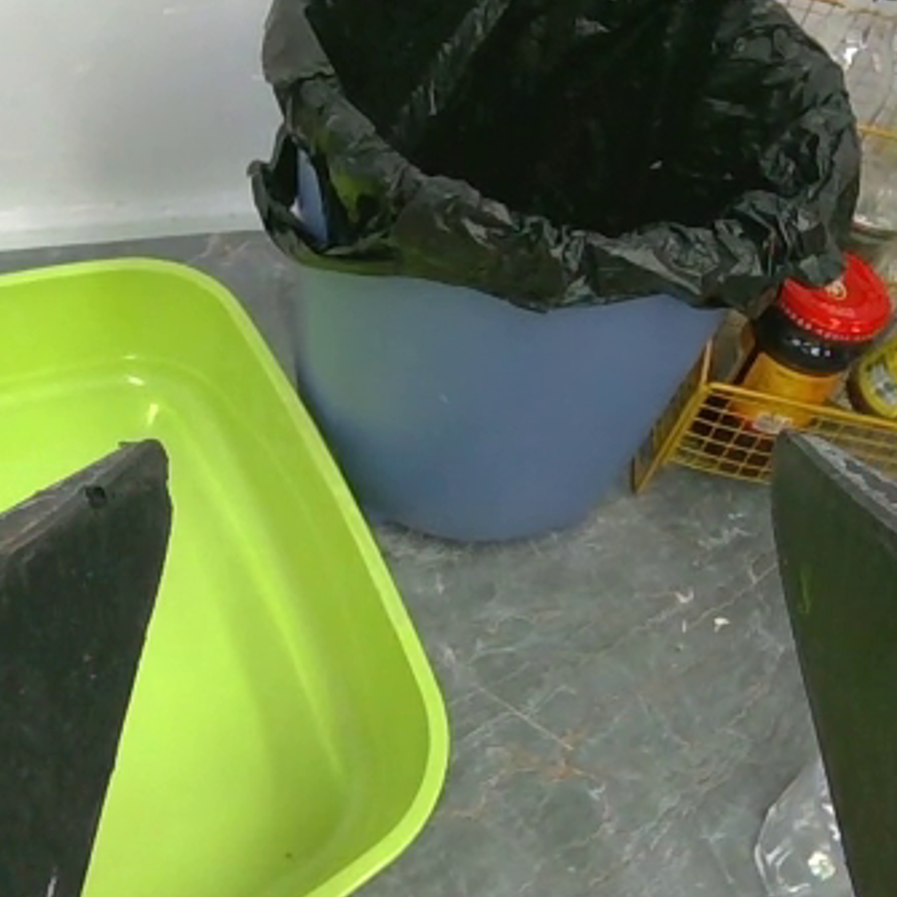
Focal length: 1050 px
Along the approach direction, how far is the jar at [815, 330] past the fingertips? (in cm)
roughly 25.9 cm
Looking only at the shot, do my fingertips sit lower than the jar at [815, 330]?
yes
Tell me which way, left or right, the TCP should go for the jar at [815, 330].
right
